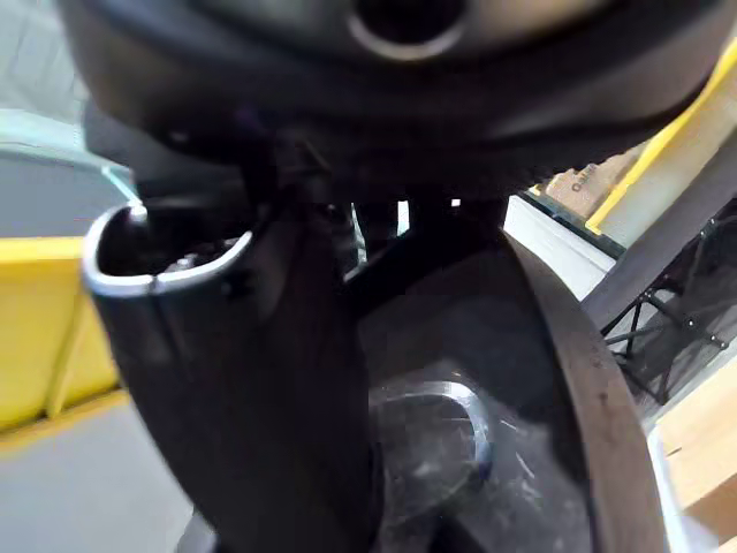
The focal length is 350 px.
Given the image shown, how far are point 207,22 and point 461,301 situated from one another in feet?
0.24

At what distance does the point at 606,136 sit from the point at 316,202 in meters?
0.06

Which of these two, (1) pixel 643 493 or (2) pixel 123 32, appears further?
(1) pixel 643 493

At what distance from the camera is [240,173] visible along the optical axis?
57 millimetres

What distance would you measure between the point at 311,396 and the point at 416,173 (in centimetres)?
4.4

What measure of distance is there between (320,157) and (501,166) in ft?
0.12

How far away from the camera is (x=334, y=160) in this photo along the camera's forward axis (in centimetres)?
6.2

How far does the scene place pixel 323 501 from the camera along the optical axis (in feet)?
0.20

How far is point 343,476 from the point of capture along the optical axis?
65 millimetres

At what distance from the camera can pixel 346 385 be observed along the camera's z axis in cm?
6.4

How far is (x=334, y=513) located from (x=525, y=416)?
0.04 m

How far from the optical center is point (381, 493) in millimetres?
74

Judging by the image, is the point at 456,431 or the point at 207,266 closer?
the point at 207,266

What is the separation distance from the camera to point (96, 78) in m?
0.05

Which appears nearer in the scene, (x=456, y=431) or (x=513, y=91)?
(x=513, y=91)

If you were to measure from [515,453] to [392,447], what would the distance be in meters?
0.03

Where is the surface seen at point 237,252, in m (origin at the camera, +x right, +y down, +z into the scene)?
(-0.018, -0.004, 0.046)

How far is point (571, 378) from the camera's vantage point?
3.16 inches

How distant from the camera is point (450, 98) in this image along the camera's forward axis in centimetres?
5.5

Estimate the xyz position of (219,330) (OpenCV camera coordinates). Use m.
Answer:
(-0.021, 0.006, 0.046)

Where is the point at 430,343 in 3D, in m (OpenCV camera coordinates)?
(0.013, 0.015, 0.087)
